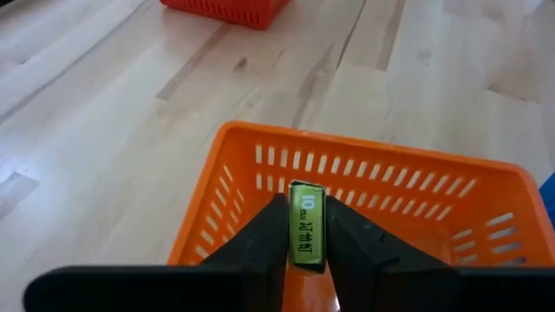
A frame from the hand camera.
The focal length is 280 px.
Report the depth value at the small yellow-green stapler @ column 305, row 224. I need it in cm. 8.8
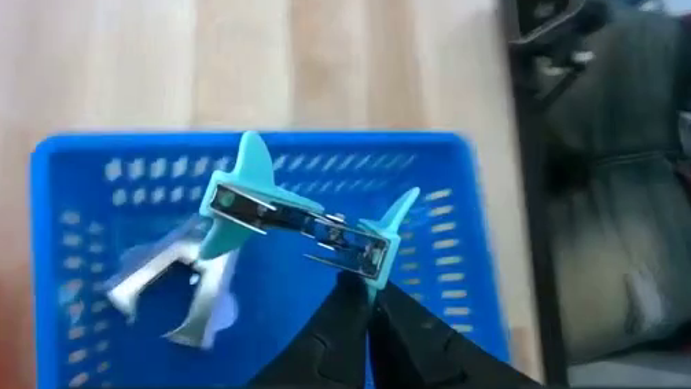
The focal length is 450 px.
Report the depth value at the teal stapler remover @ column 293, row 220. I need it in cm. 9.6
